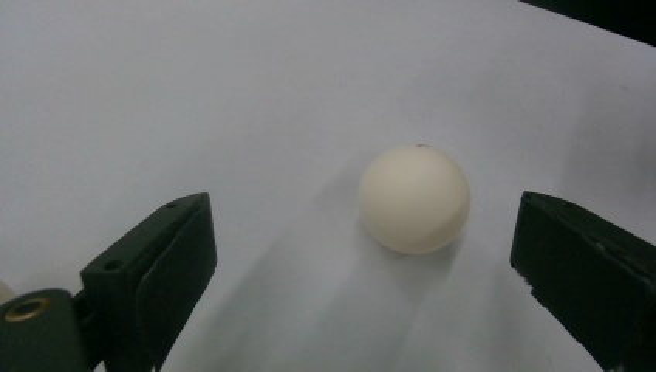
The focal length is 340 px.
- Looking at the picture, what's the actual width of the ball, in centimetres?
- To grasp the ball, the gripper must open about 3.8 centimeters.
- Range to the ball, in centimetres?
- The ball sits 10.8 centimeters from the camera.
